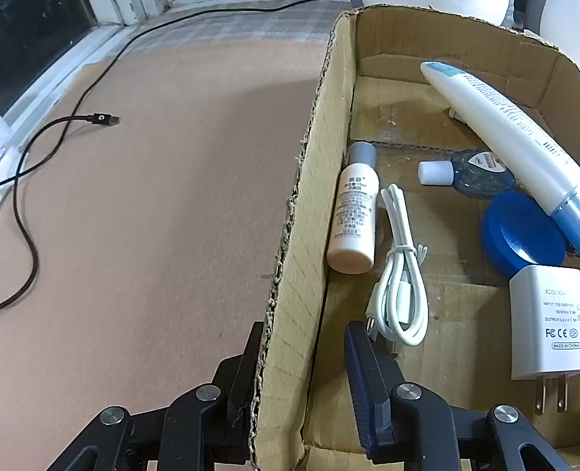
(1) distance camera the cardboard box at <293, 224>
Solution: 0.090 meters
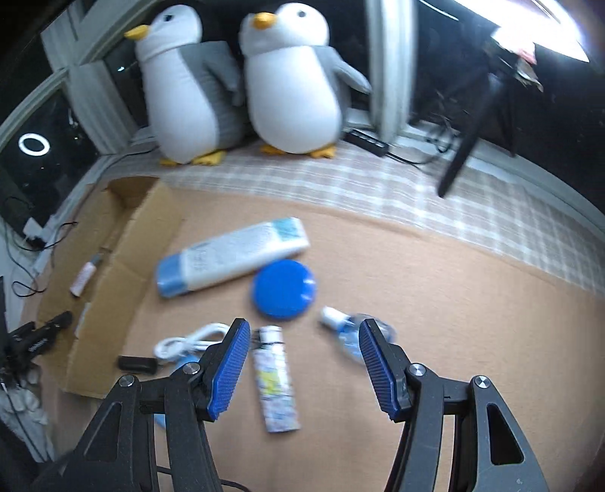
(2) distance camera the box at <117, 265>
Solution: 0.172 meters
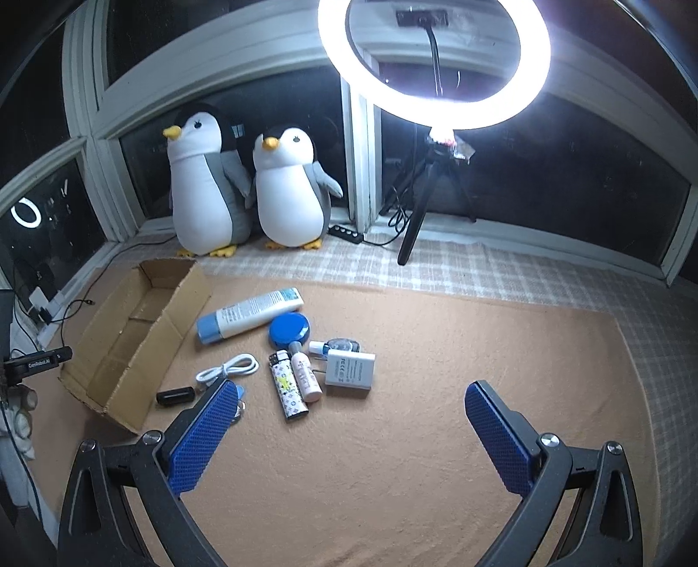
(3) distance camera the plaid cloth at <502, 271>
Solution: 0.396 meters
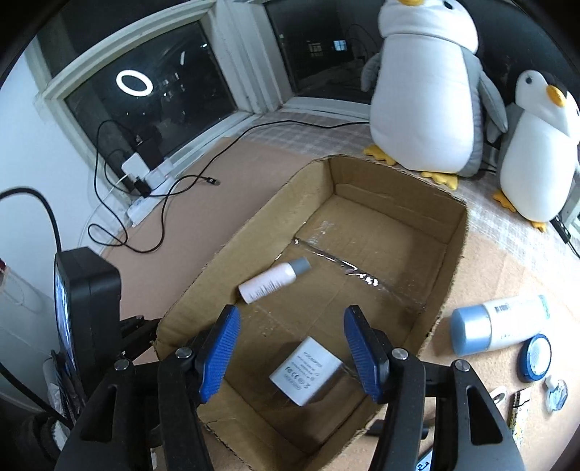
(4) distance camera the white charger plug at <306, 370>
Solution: 0.149 meters
